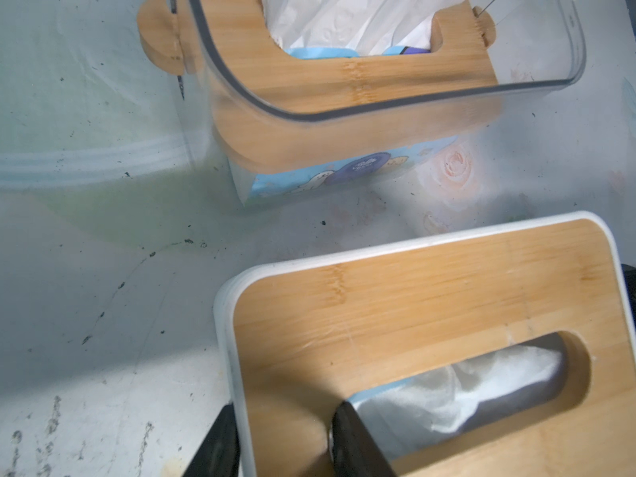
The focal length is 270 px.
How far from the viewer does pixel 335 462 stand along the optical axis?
0.080 m

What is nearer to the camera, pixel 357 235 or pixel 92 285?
pixel 92 285

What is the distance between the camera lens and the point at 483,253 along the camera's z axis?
0.383 feet

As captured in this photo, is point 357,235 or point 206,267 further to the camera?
point 357,235

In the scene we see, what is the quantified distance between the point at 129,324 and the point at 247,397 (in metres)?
0.106

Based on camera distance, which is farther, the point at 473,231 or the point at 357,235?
the point at 357,235

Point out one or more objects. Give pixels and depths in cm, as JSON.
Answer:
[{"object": "bamboo lid", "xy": [430, 297], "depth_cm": 10.4}]

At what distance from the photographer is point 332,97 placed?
0.395ft

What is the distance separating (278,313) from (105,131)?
15.2 centimetres

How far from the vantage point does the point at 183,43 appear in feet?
0.315

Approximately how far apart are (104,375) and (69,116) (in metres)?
0.136

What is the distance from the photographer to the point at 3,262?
11.7 centimetres

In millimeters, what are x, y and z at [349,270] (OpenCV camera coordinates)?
(11, 11, 95)

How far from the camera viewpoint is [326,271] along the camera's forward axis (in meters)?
0.092

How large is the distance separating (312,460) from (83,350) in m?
0.132

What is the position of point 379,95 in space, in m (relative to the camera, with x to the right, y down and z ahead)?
(0.027, -0.061, 0.132)

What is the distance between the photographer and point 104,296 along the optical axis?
133 mm

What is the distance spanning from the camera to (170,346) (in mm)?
142
